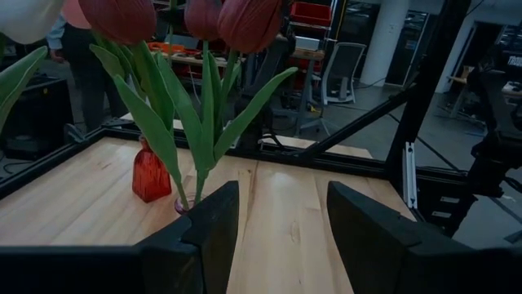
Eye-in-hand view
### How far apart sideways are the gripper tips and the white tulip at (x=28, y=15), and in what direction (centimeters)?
12.2 to the left

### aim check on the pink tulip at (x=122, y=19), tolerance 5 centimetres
no

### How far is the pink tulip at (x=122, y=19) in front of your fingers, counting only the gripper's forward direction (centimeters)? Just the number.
5.2

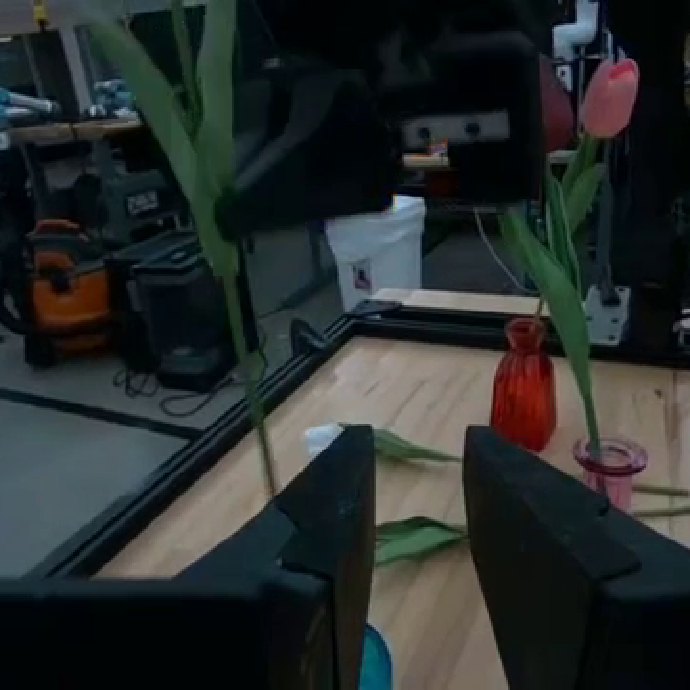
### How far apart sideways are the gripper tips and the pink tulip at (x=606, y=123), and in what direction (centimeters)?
14.4 to the right

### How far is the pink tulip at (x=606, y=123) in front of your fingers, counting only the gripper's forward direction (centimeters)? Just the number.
33.6

